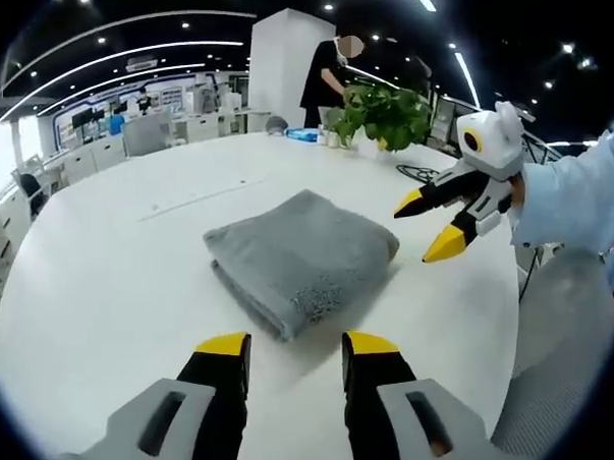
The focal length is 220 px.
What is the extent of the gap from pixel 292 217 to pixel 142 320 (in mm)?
217

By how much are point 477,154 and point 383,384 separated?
23.9 cm

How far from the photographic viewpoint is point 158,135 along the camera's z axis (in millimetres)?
1728

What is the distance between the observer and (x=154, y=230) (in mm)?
288

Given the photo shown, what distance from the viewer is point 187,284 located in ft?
0.701

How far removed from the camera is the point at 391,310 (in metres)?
0.211

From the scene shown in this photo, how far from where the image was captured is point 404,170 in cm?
68.7

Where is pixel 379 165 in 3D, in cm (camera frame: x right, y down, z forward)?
(24.8, -22.3, 69.2)

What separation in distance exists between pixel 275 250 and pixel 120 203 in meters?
0.433

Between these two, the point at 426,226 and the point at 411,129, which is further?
the point at 411,129

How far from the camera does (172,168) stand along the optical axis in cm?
54.2

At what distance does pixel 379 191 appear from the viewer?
488 mm

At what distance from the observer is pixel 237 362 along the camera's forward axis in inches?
2.88

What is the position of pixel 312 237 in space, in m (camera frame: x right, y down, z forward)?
(0.005, 0.008, 0.236)

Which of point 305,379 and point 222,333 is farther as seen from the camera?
point 222,333

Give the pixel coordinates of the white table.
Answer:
(110, 284)

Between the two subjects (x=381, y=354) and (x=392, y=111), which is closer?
(x=381, y=354)

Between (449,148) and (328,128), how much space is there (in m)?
6.814
